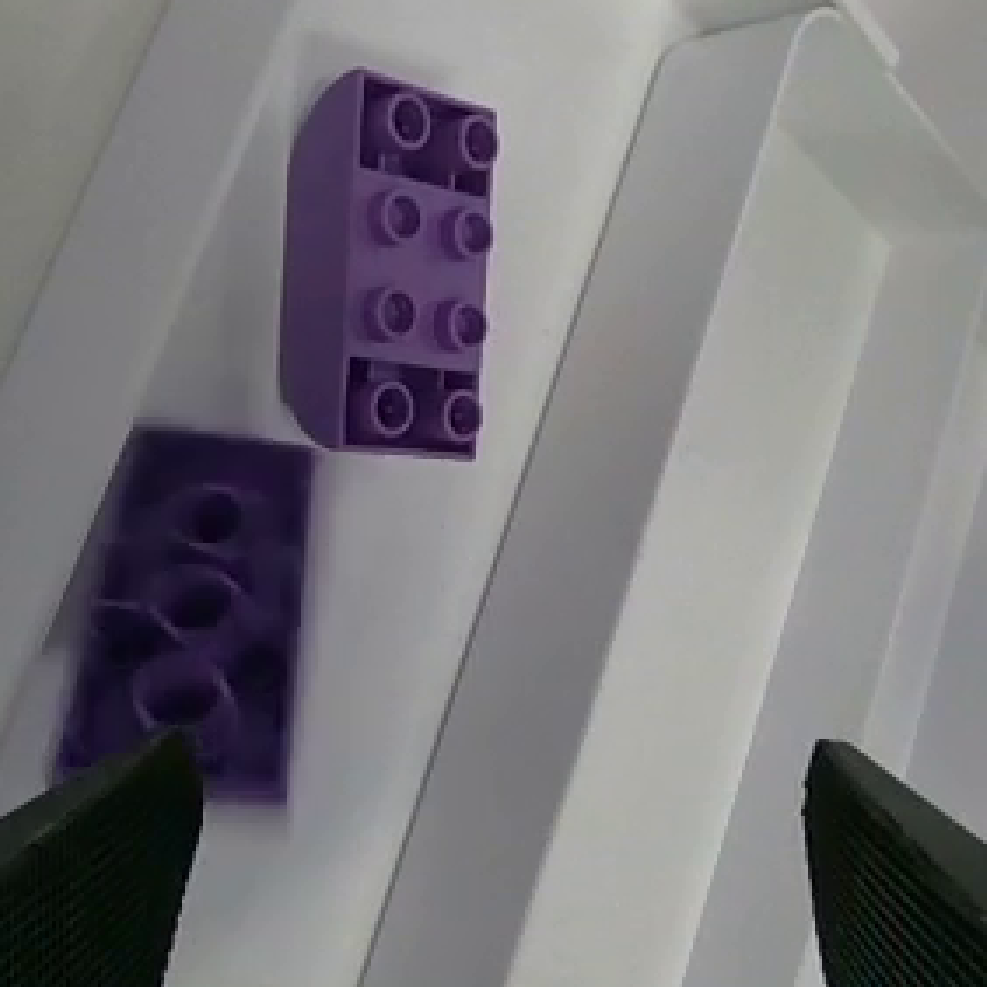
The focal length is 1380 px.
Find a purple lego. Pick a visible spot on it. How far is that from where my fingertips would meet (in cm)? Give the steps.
Where the fingertips would meet: at (493, 756), depth ≈ 14.9 cm
Purple lego: at (386, 278), depth ≈ 23.3 cm
Forward = object depth - fingertip depth = 23.3 - 14.9 = 8.4 cm
Right of the fingertips ≈ -2.2 cm
Down from the fingertips ≈ -7.1 cm
Distance = sqrt(forward^2 + right^2 + down^2) = sqrt(8.4^2 + (-2.2)^2 + (-7.1)^2) = 11.2 cm
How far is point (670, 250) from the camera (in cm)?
28.1
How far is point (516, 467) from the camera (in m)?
0.284
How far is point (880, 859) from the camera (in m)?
0.116
